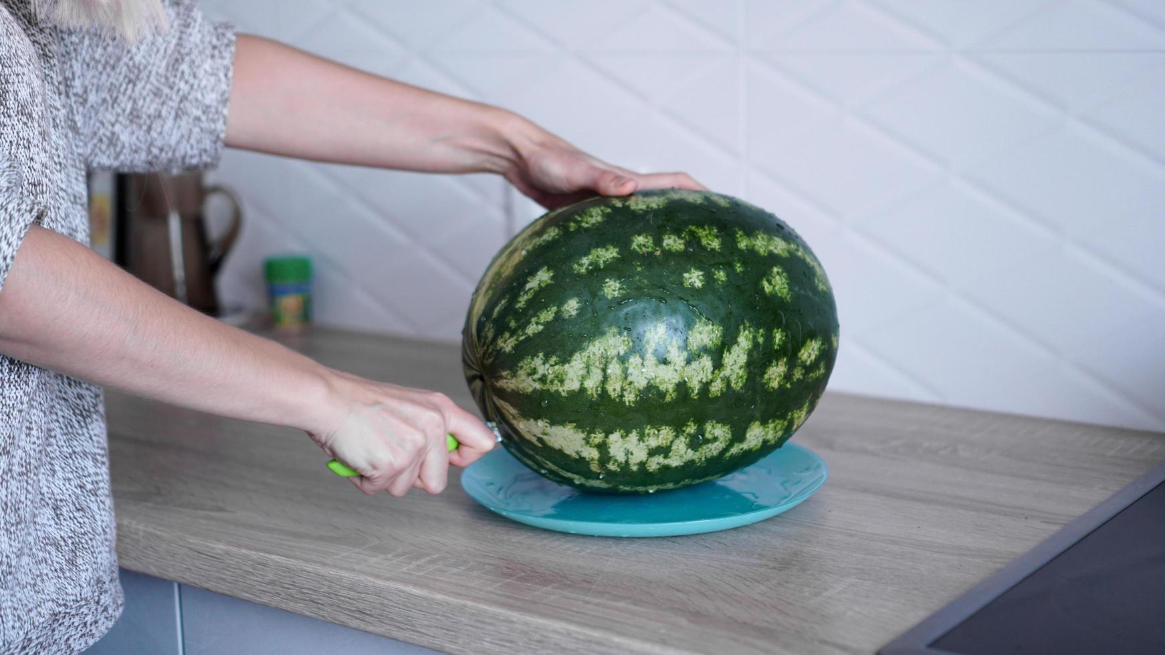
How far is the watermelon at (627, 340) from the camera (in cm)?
87.2
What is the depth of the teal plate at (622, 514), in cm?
94.5
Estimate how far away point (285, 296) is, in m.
1.859
